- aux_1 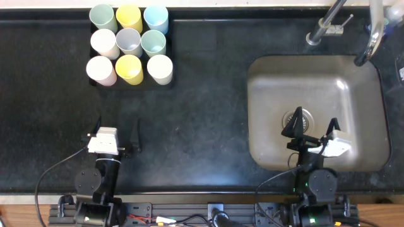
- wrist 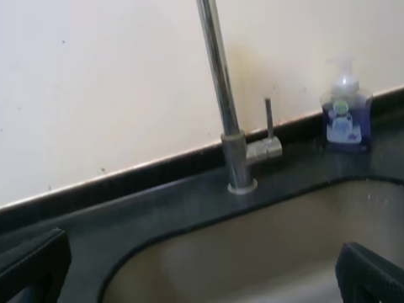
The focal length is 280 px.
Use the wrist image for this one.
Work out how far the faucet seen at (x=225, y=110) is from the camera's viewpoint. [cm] 36.3
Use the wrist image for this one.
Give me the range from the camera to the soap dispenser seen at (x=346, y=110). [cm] 39.2
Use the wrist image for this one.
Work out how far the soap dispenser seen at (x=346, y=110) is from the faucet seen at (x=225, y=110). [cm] 17.9
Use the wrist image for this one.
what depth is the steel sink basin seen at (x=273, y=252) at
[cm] 29.8
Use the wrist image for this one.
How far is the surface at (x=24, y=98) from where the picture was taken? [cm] 40.7
